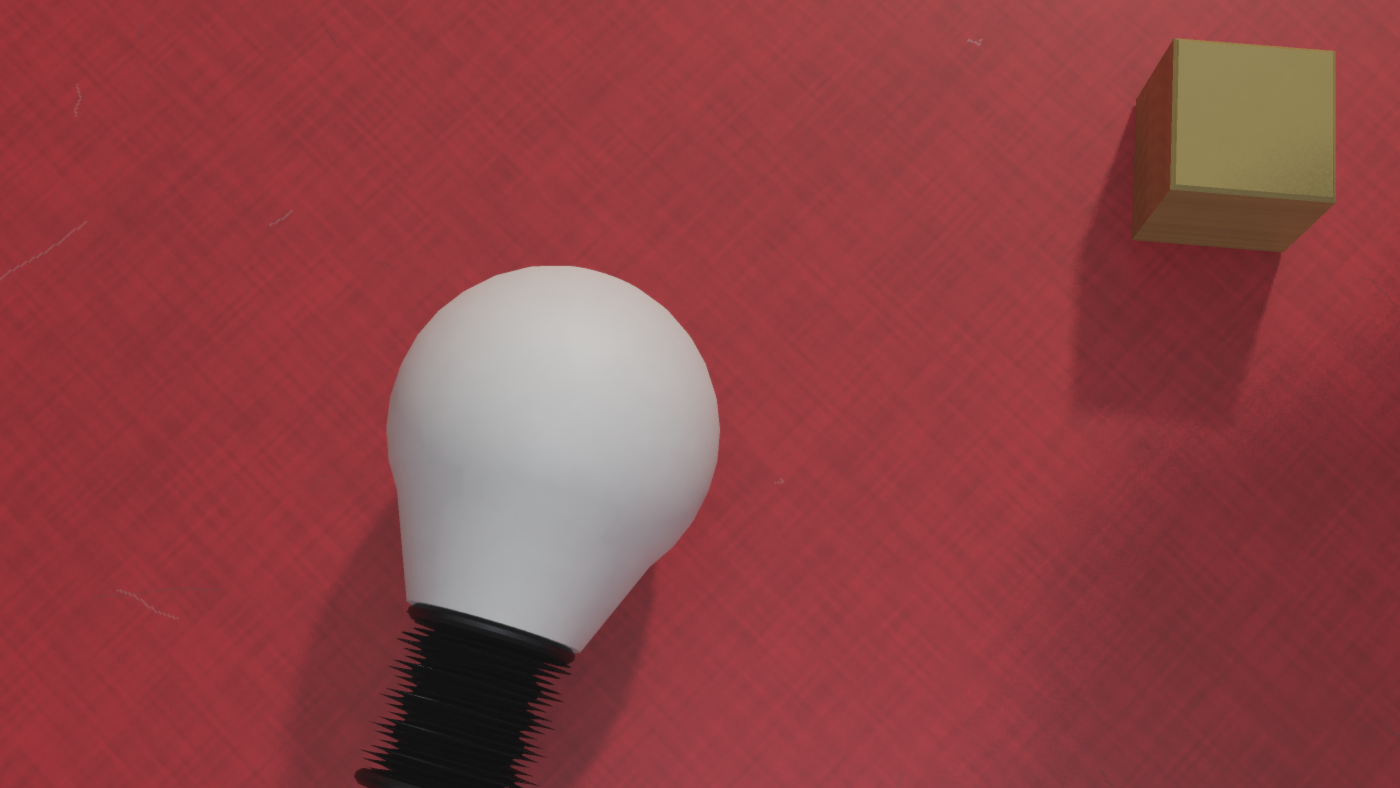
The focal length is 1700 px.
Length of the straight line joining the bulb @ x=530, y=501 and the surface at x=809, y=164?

8.9 cm.

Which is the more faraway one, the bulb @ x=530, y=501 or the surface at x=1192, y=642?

The surface at x=1192, y=642.

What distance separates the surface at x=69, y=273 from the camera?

28.3 cm.

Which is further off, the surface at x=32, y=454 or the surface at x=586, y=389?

The surface at x=32, y=454.

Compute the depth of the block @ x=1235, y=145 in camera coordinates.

26.1 cm.

